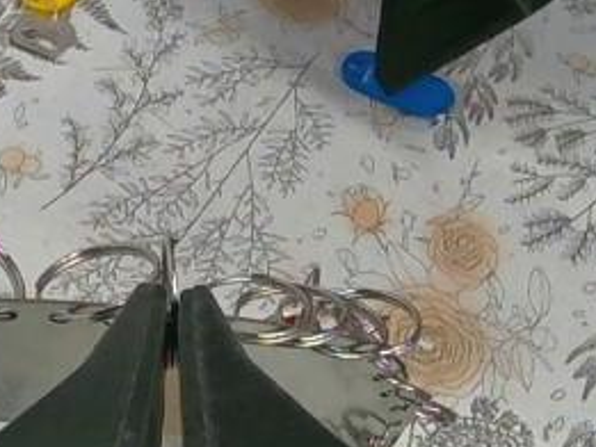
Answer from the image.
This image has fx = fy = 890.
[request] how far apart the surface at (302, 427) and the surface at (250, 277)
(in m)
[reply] 0.226 m or so.
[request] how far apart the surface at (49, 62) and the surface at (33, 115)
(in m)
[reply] 0.028 m or so.
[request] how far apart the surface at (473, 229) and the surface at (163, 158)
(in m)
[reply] 0.120 m or so.
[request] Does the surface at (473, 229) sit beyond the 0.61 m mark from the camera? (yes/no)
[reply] No.
